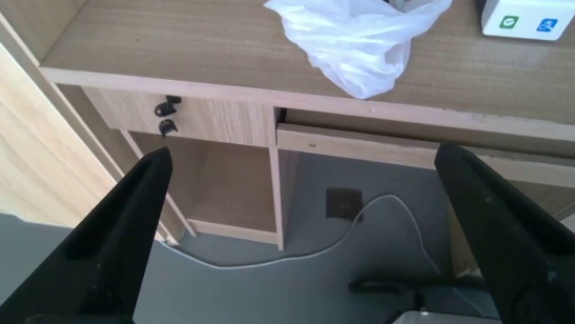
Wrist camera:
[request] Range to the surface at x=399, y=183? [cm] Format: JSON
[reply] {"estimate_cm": 111.7}
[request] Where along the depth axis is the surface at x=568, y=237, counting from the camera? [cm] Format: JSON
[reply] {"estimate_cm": 8.6}
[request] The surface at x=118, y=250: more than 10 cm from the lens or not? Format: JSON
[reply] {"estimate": false}
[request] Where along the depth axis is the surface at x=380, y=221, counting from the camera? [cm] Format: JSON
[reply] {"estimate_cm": 105.2}
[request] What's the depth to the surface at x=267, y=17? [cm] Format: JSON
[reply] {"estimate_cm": 49.0}
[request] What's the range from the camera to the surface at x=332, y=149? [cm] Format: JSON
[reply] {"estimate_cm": 52.5}
